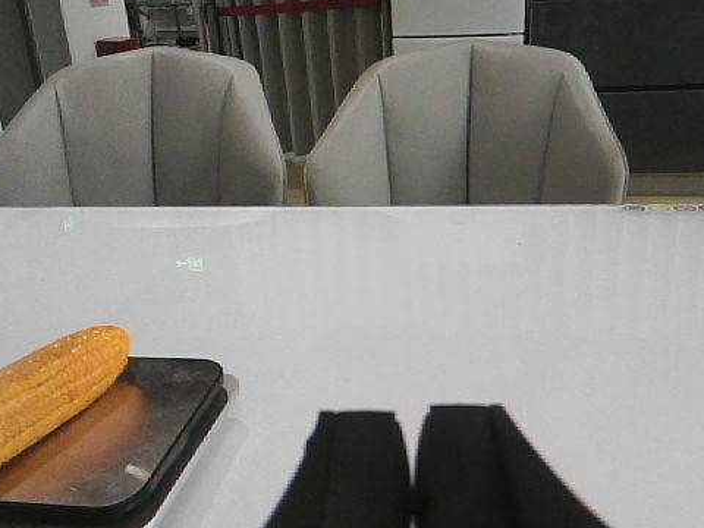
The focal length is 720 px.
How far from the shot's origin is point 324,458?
0.101 m

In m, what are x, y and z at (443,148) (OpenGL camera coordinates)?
(0.148, 0.186, -1.161)

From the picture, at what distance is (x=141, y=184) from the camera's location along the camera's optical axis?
1.260 m

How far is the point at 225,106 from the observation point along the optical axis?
3.864 feet

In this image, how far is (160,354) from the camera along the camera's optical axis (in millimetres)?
576

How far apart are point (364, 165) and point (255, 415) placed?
2.341 feet

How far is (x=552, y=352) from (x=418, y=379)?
10.7cm

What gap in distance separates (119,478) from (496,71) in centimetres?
93.1

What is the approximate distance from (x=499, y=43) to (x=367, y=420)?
1147mm

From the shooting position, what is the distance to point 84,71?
1.223 metres

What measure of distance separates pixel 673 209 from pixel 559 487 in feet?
2.658

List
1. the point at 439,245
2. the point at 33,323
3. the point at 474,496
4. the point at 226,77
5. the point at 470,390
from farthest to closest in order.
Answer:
the point at 226,77 → the point at 439,245 → the point at 33,323 → the point at 470,390 → the point at 474,496

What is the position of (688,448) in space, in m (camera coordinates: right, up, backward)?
(0.202, -0.110, -0.425)

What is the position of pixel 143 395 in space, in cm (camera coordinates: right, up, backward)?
(-12.6, -7.9, -44.6)

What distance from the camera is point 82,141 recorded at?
1.228 m

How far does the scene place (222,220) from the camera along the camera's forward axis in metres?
0.886

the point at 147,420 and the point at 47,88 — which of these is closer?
the point at 147,420

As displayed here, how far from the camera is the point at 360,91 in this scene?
45.42 inches

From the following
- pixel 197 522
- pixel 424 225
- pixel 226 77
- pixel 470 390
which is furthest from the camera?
pixel 226 77

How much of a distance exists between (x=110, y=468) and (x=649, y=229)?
1.976 ft

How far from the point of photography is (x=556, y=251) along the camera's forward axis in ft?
2.373

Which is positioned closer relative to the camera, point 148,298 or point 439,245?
point 148,298

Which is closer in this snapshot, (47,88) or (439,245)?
(439,245)
